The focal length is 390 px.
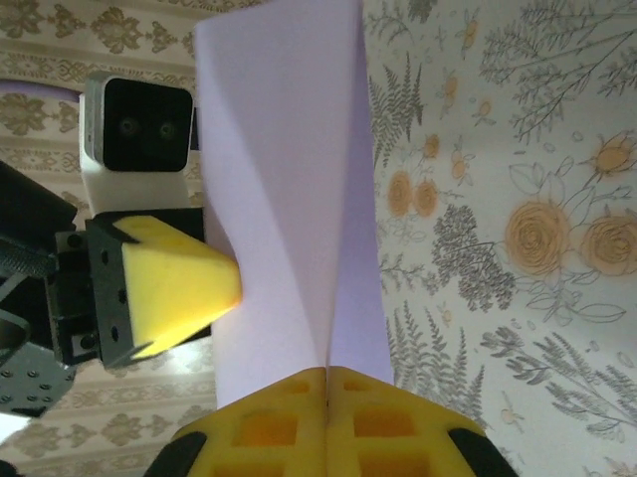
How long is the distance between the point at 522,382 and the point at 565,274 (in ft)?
0.219

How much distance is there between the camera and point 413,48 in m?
0.321

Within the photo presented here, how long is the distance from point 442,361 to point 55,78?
2.269ft

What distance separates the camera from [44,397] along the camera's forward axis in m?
0.250

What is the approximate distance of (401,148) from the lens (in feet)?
1.106

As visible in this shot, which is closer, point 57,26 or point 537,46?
point 537,46

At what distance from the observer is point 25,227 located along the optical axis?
207 millimetres

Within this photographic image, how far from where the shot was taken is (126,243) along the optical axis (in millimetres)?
126

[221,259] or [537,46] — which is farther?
[537,46]

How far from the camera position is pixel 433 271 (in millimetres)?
292

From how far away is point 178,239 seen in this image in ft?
0.456

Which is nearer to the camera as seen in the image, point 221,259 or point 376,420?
point 376,420

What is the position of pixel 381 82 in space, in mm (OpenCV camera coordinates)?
(58, -150, 373)

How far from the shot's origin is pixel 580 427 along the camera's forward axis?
7.08 inches

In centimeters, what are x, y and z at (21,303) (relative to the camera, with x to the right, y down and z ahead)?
(-17.5, 3.8, 22.4)

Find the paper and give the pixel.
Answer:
[289,149]

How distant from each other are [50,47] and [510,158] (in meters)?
0.694

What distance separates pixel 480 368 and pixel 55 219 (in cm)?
27.0
